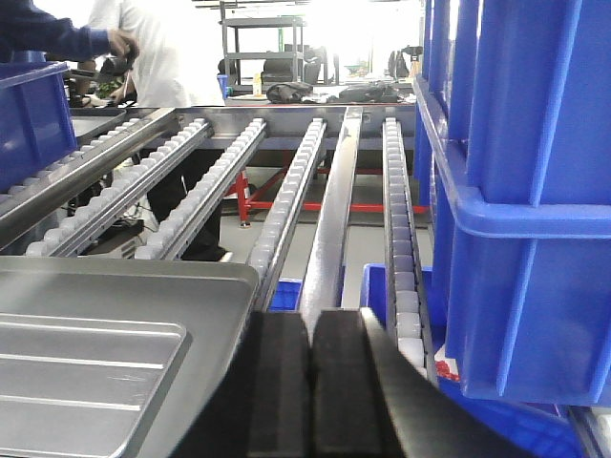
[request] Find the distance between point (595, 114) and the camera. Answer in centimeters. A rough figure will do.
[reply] approximately 26 cm
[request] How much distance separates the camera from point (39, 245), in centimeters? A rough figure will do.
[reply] approximately 59 cm
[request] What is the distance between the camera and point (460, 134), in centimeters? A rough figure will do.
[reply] approximately 39 cm
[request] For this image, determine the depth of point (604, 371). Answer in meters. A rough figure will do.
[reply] approximately 0.32 m
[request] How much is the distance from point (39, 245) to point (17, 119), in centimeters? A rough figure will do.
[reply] approximately 34 cm
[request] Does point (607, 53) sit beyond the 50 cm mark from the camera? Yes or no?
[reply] no
